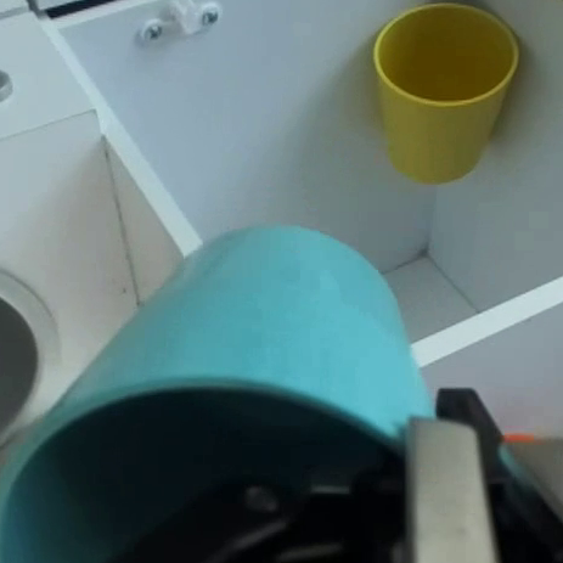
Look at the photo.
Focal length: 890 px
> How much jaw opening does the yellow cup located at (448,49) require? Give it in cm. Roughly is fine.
8 centimetres
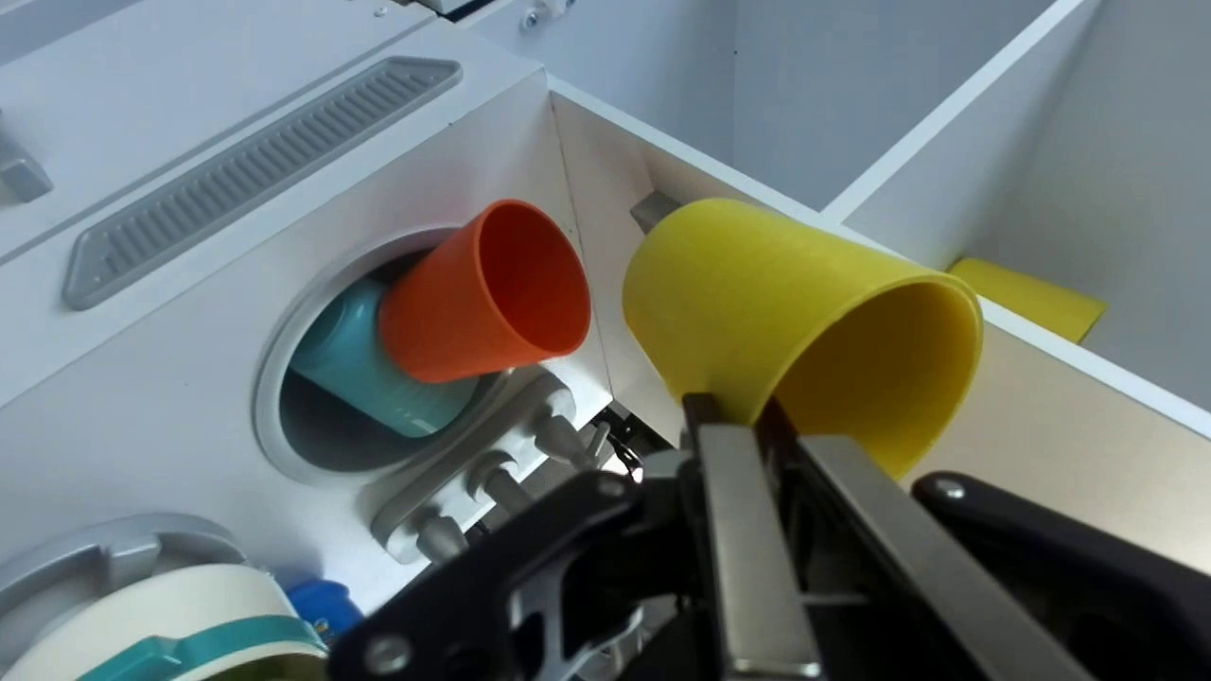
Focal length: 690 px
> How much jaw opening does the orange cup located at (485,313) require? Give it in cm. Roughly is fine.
7 centimetres
